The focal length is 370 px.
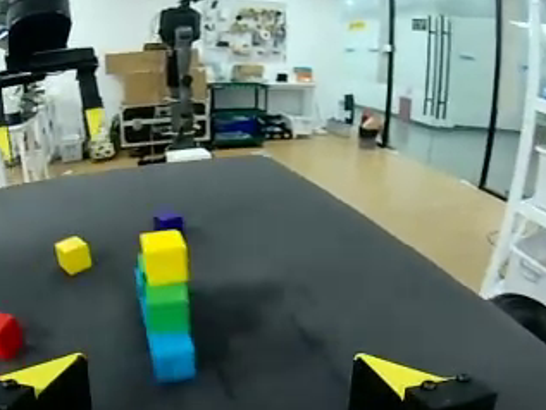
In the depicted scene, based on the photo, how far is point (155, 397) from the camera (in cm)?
22.5

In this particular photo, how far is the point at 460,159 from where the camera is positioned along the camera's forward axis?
140.20 inches

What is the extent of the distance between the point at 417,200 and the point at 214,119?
7.942 ft

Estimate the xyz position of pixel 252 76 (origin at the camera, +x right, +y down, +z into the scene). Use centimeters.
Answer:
(-24.1, -168.0, 454.9)

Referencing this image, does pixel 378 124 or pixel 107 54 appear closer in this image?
pixel 107 54

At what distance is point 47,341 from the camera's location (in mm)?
259

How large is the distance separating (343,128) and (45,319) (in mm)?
4970

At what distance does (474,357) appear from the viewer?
27.2 cm

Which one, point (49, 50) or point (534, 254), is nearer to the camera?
point (49, 50)

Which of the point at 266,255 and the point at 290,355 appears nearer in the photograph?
the point at 290,355

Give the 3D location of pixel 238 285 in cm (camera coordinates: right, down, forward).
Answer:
(-3.5, 8.3, 37.2)

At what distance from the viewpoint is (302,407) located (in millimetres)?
229

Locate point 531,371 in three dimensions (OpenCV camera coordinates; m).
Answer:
(0.244, 0.144, 0.246)

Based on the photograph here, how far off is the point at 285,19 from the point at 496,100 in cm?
292.7

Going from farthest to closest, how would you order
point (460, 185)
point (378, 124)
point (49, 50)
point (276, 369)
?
point (378, 124) → point (460, 185) → point (49, 50) → point (276, 369)

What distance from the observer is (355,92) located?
498.2 centimetres

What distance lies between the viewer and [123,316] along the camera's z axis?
308 millimetres

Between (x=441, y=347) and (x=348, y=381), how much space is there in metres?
0.102

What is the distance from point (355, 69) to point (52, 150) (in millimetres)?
4099

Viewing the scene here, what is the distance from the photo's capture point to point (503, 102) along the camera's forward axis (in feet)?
9.562

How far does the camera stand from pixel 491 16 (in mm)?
2764

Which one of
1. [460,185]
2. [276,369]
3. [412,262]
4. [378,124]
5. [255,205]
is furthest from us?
[378,124]

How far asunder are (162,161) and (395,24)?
130.06 inches
